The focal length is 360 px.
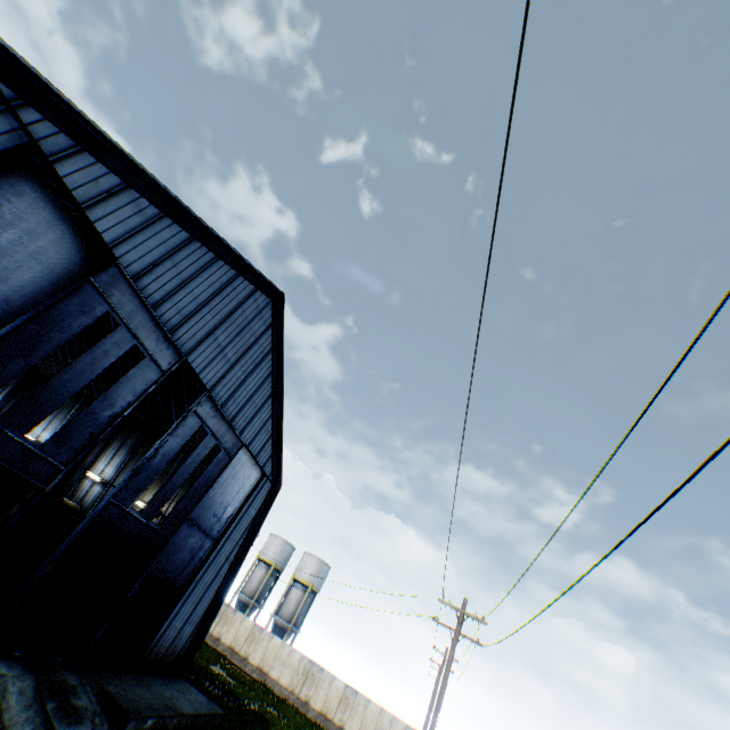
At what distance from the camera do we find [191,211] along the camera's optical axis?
44.7 ft

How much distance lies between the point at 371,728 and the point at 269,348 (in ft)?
115

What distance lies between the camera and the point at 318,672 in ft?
115

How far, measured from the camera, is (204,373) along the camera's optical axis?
16641mm

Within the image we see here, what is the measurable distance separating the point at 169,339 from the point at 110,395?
2879 millimetres

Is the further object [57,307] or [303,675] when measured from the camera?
[303,675]

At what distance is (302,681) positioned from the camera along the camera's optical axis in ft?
113

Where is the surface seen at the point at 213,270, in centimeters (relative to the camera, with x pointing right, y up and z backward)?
(-649, 404, -1567)

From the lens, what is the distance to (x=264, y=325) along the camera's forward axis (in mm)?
19516

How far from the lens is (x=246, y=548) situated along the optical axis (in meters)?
23.1

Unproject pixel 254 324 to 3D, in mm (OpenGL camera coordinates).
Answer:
(-5683, 2090, -18844)

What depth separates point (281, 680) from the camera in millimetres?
34844

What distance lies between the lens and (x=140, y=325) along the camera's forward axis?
1320 centimetres

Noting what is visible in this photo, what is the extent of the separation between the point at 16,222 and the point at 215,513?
1549 cm

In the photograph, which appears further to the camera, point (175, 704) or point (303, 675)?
point (303, 675)

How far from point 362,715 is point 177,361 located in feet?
121

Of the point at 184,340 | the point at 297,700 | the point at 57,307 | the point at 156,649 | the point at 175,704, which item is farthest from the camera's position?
the point at 297,700

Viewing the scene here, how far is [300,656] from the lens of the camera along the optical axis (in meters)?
35.9

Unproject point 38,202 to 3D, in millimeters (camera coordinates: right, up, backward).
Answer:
(-9191, 4571, -10266)

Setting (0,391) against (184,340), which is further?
(0,391)

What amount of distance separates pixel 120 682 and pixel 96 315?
15.1m

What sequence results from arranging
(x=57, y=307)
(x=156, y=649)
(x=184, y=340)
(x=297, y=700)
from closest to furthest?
1. (x=57, y=307)
2. (x=184, y=340)
3. (x=156, y=649)
4. (x=297, y=700)

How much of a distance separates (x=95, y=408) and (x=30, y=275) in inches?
179
